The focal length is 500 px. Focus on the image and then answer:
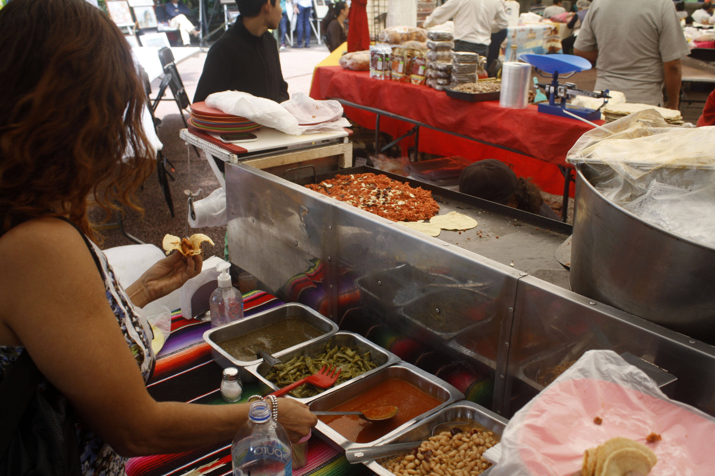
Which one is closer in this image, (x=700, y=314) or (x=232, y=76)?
(x=700, y=314)

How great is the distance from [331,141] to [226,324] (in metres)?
1.11

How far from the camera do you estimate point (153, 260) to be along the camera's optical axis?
267 cm

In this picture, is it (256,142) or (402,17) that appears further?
(402,17)

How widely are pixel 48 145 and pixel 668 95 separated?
408 cm

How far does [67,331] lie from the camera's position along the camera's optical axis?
0.73 metres

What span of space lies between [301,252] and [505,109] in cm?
210

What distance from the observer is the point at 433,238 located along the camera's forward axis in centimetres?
144

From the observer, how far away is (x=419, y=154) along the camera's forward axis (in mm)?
5105

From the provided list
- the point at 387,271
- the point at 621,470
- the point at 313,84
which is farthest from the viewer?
the point at 313,84

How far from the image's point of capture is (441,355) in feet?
4.99

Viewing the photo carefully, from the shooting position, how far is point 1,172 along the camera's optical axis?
0.74 meters

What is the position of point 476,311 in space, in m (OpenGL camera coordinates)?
(0.32, -0.20, -1.35)

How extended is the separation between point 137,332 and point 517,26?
8072 mm

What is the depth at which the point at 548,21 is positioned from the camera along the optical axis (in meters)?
9.66

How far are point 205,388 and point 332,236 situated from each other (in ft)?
2.16

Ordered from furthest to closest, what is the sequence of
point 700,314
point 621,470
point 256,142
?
point 256,142 > point 700,314 > point 621,470

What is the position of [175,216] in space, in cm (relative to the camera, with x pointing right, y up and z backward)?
(-168, 20, -466)

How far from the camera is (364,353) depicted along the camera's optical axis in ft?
5.40

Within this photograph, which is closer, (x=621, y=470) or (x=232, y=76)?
(x=621, y=470)

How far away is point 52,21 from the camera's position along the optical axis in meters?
0.75

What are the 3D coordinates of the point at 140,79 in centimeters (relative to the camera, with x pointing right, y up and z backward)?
(-37, 27, -86)

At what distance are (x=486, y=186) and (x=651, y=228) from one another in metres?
1.42
